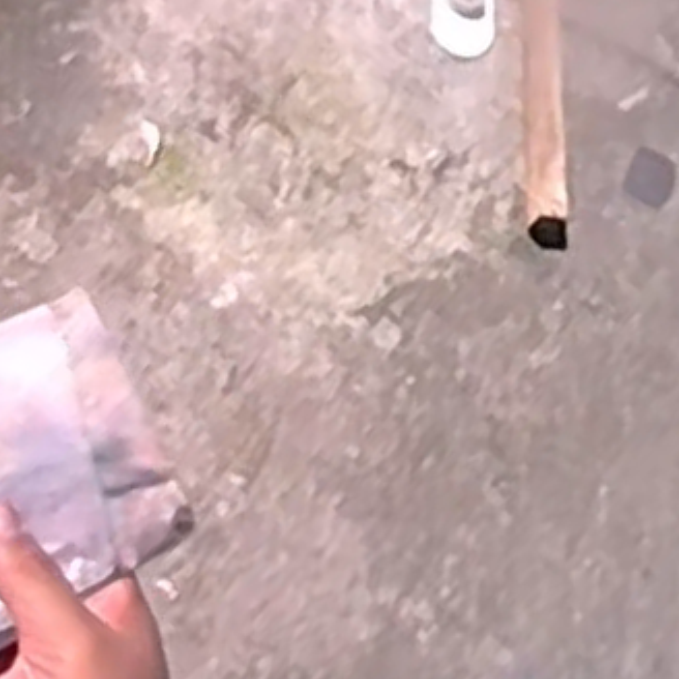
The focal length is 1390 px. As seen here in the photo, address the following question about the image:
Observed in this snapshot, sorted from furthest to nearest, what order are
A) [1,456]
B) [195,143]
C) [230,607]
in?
[195,143] > [230,607] > [1,456]

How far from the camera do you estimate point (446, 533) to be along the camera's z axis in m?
1.668

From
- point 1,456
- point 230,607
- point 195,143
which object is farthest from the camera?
point 195,143

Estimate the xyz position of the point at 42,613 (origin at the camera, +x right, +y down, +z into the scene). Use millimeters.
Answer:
(-97, 90, 451)

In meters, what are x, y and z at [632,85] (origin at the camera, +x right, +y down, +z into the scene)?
(0.385, -0.335, 1.862)

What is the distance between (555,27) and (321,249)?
1.475ft

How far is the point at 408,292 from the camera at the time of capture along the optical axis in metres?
1.738

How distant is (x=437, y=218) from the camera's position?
1.772 meters

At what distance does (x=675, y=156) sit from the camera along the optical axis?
74.33 inches

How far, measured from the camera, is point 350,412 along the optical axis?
1.675 metres

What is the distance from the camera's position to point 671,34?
186.1cm

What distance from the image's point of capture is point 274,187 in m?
1.742

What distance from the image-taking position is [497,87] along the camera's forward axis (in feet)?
6.026

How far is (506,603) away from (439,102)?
64.2cm

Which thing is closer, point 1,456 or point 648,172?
point 1,456

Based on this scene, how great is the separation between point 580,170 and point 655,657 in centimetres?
61.2

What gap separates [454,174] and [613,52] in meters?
0.261

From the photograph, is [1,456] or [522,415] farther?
[522,415]

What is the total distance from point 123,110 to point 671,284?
741mm

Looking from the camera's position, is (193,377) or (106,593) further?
(193,377)

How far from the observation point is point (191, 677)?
1.549 m

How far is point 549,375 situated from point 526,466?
0.123 m

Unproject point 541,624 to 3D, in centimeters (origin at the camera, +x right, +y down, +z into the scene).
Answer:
(23.6, 33.5, 166.9)
